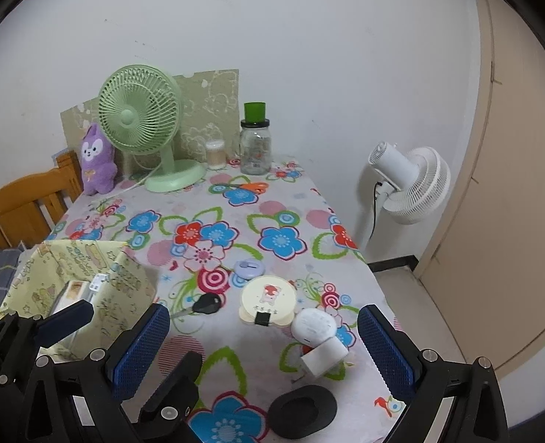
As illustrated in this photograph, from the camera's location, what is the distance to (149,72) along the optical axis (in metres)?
0.329

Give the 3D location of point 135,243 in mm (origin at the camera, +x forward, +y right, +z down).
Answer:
(370, -257, 37)

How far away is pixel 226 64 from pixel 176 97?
0.832ft

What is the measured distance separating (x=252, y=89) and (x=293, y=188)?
329 mm

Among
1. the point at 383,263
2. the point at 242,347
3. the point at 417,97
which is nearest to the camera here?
the point at 242,347

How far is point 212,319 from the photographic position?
0.262m

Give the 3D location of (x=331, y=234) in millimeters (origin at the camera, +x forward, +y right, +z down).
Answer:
(404, 108, 23)

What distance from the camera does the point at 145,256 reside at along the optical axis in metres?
0.344

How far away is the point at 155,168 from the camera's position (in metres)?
0.574

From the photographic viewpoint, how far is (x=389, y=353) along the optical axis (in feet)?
0.228

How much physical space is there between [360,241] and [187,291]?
92.7 centimetres

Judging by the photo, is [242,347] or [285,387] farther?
[242,347]

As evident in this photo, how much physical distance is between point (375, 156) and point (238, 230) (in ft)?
1.698

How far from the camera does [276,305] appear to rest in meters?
0.273

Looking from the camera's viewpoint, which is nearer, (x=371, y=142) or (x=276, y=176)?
(x=276, y=176)

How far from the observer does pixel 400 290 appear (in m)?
1.166

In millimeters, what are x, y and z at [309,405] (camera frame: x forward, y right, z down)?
(170, 40, 183)

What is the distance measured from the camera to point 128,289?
8.49 inches

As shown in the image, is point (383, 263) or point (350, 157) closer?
point (350, 157)

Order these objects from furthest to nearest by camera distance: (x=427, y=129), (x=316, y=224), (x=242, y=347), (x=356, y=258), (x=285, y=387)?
(x=427, y=129) → (x=316, y=224) → (x=356, y=258) → (x=242, y=347) → (x=285, y=387)

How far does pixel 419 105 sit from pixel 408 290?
1.030 metres

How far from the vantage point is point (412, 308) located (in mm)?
1063

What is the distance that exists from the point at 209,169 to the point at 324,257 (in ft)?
1.425
